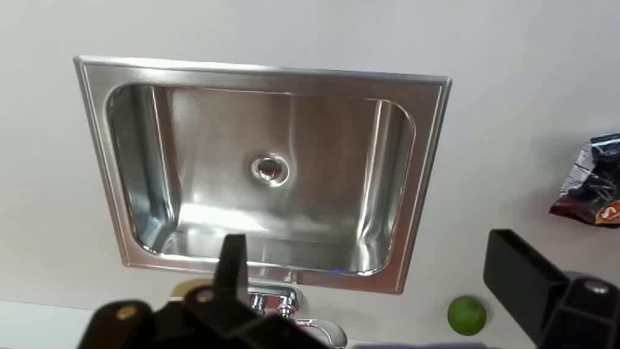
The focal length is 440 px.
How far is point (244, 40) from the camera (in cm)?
54.3
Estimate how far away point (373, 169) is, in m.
0.716
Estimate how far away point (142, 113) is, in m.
0.697
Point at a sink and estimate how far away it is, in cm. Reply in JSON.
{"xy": [416, 185], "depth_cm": 62.0}
